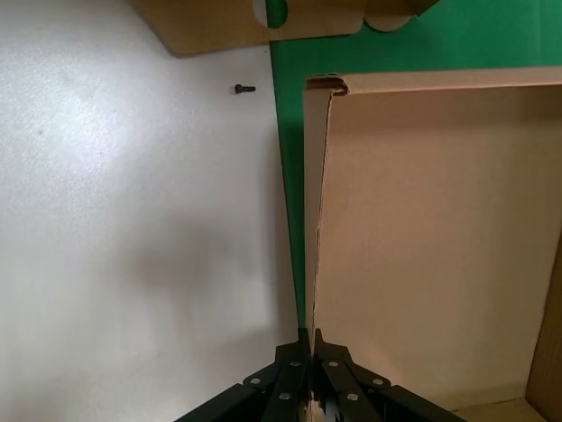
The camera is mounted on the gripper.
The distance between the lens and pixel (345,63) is 25 centimeters.
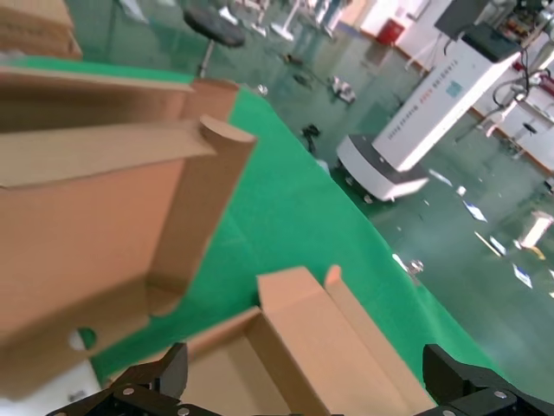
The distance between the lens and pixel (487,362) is 63 centimeters.
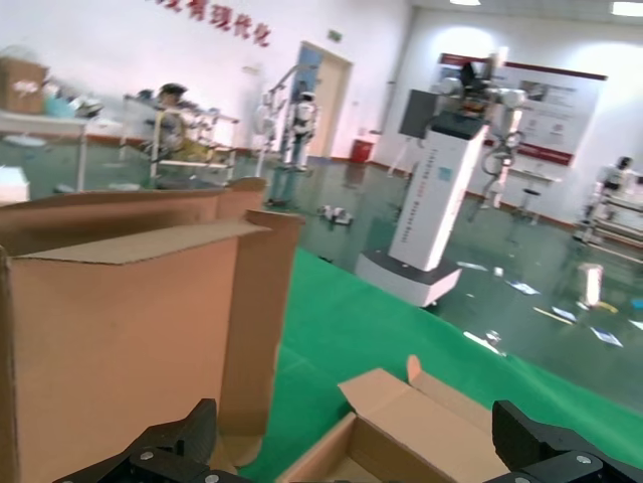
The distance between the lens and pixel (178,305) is 30 centimeters.
